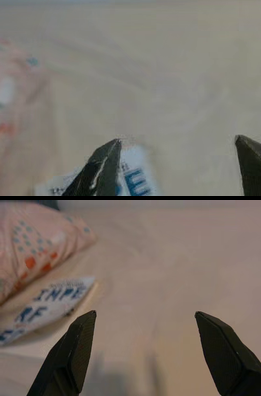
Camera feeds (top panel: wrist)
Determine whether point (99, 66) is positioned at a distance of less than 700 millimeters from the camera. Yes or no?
yes
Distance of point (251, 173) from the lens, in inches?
3.6 inches, roughly.
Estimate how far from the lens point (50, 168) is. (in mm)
Point (50, 168) sits about 359 millimeters away.
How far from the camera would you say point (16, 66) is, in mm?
Its depth is about 427 millimeters.
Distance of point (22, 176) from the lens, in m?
0.348 meters.
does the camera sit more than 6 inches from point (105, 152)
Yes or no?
no
